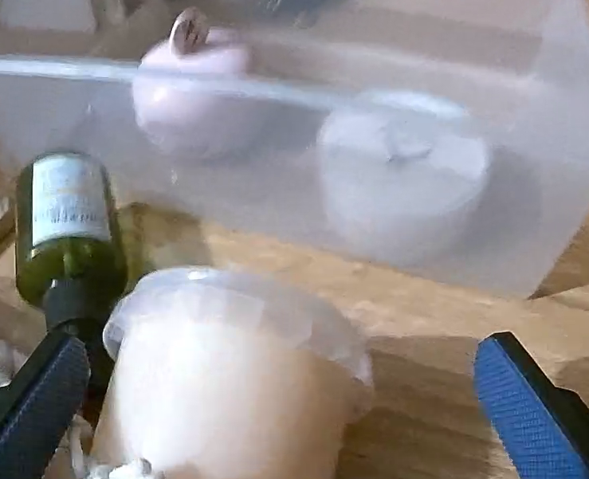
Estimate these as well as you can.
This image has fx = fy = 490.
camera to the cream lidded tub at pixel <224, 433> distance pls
About 85 mm.
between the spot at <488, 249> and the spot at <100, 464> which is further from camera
The spot at <488, 249>.
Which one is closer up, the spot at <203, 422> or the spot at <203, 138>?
The spot at <203, 422>.
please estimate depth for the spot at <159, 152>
About 170 mm.
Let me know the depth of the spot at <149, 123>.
About 157 mm.
